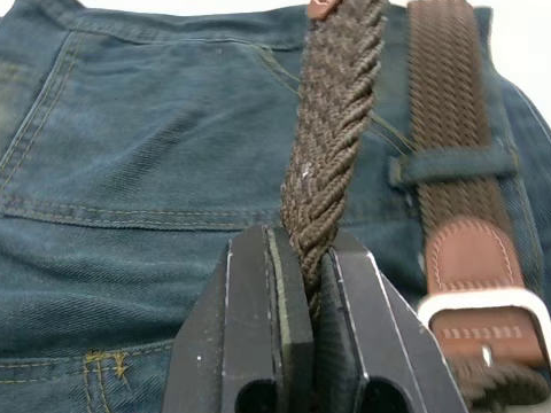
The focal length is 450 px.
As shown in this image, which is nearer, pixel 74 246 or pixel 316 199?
pixel 316 199

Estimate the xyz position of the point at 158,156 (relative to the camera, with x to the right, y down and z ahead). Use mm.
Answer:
(-59, -25, 227)

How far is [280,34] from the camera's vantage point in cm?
27.8

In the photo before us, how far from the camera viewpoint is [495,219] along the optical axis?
162 mm

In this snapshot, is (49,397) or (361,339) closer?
(361,339)

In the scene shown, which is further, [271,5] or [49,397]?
[271,5]

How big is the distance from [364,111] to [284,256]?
0.093ft

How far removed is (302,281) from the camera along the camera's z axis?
0.234 feet

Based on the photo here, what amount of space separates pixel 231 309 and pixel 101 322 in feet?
0.411

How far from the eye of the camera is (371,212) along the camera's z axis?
0.185m

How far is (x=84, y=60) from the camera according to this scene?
0.916 ft

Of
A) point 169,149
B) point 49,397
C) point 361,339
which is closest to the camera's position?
point 361,339

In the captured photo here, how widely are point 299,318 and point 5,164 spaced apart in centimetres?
22.2

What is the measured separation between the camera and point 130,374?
16.1 centimetres

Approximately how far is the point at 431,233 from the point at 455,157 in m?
0.034

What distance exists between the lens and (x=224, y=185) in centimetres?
21.3

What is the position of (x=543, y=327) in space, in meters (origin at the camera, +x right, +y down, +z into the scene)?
(0.082, 0.037, 0.137)

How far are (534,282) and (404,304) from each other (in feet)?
0.389

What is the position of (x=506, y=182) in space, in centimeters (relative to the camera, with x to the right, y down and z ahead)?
(9.0, -0.9, 17.7)

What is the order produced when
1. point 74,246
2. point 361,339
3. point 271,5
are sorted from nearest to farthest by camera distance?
point 361,339, point 74,246, point 271,5

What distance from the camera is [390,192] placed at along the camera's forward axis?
18.9 centimetres

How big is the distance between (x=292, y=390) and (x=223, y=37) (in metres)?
0.260

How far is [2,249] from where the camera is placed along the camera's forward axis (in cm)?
18.8
